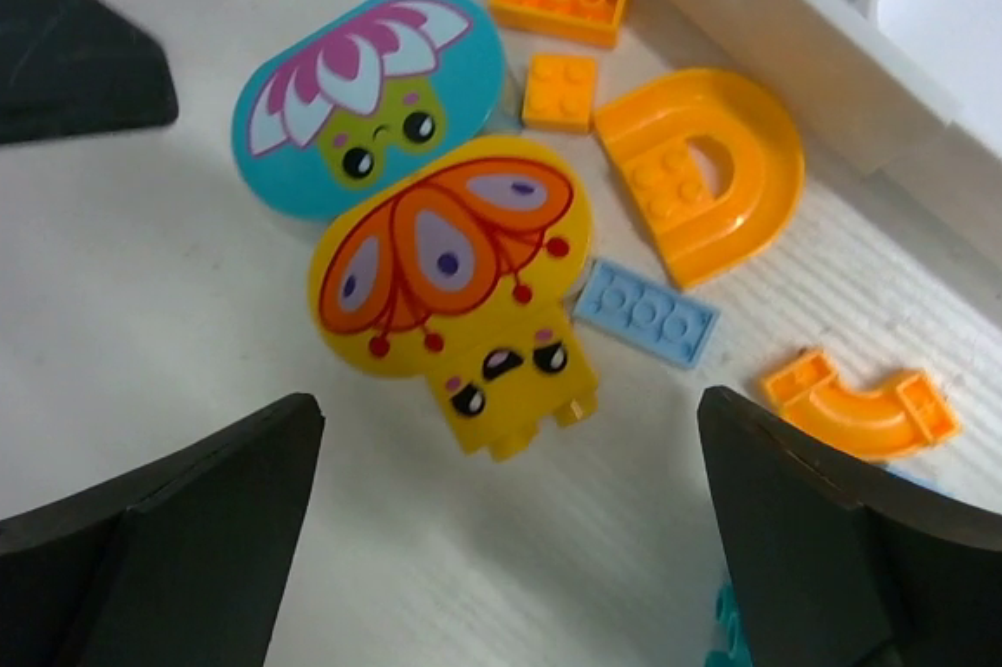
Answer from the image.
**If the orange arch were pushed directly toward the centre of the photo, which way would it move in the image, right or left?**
left

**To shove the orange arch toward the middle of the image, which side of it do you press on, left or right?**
right

